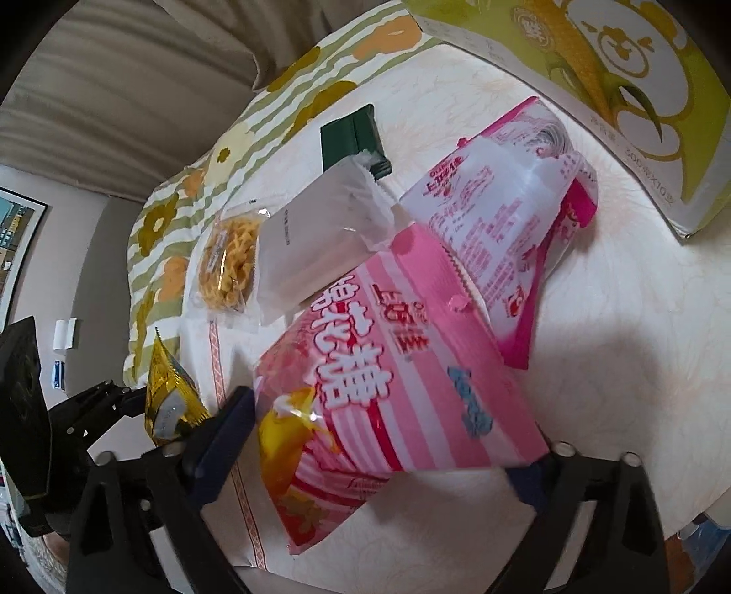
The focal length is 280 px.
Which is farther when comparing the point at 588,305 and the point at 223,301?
the point at 223,301

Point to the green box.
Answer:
(594,82)

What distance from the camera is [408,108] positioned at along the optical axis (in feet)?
0.563

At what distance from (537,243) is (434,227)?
0.151 ft

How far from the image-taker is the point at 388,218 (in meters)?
0.140

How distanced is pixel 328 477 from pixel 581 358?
111 mm

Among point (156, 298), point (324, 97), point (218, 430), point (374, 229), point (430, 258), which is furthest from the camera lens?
point (156, 298)

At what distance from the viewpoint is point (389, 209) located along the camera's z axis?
144 mm

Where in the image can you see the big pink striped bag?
(393, 393)

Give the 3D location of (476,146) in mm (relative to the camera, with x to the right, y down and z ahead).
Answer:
(49, -75, 103)

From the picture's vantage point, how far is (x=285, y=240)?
155mm

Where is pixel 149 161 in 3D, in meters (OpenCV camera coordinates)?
(-1.210, -0.845, 1.028)

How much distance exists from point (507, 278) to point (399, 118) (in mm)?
165

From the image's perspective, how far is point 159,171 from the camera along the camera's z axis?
110.0 centimetres

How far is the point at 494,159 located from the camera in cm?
8.5

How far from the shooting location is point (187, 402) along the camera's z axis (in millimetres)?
132

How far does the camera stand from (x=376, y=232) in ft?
0.459

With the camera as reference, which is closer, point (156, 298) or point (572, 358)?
point (572, 358)

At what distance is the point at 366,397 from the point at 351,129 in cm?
20.6
